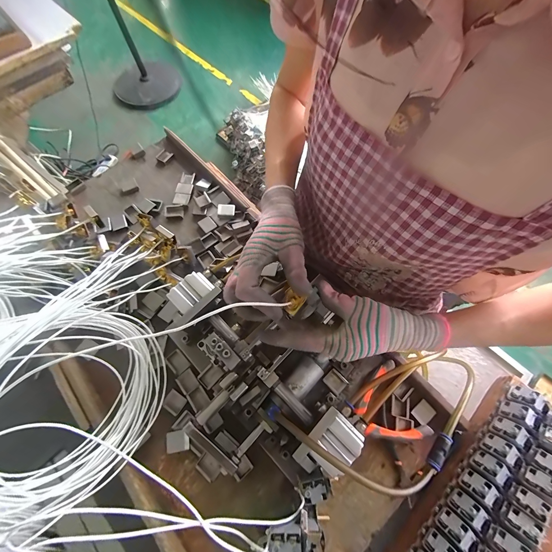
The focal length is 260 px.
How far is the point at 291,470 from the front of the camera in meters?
0.350

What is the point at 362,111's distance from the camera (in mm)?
216

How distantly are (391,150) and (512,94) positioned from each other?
0.074 metres

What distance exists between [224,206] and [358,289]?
1.004ft

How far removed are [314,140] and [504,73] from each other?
0.497 ft

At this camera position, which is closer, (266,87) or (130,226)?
(130,226)

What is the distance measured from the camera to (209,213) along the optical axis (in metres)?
0.512

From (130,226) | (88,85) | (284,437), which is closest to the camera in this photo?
(284,437)

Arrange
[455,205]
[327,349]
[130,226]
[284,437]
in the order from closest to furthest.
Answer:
1. [455,205]
2. [327,349]
3. [284,437]
4. [130,226]

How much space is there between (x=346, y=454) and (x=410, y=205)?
279mm

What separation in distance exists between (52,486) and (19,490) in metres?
0.029

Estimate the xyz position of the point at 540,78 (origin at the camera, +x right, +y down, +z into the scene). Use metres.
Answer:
(0.145, -0.108, 0.141)

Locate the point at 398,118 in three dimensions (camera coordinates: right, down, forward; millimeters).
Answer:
(94, -121, 197)

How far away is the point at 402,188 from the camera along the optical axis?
21.5cm

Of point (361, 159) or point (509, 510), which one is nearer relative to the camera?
point (361, 159)

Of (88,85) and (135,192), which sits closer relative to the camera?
(135,192)

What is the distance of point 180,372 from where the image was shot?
1.338 ft

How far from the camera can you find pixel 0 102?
2.187ft

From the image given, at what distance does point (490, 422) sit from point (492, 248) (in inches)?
11.72

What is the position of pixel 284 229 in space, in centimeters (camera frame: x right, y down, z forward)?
(1.0, -5.2, 29.3)

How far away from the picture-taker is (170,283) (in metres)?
0.431

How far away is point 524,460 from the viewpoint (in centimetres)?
33.6

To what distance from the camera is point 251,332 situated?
408 mm
